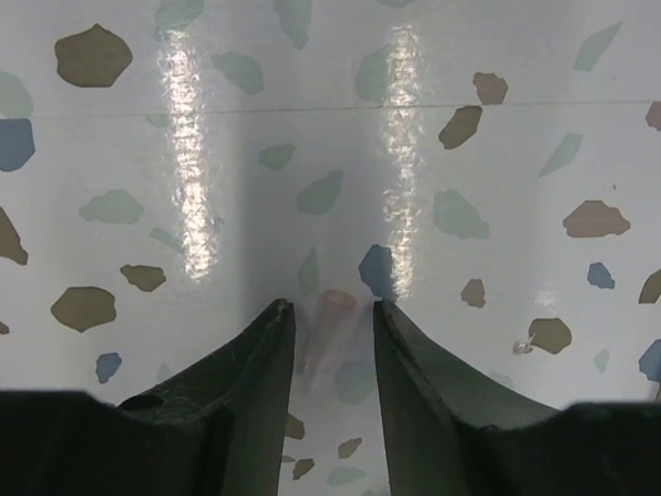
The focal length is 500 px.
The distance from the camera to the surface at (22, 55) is 12 cm.
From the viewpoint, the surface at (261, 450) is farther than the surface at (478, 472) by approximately 4 cm.
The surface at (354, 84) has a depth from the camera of 13 cm.
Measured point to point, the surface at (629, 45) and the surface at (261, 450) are 14 cm apart.
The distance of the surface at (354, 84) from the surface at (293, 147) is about 2 cm.
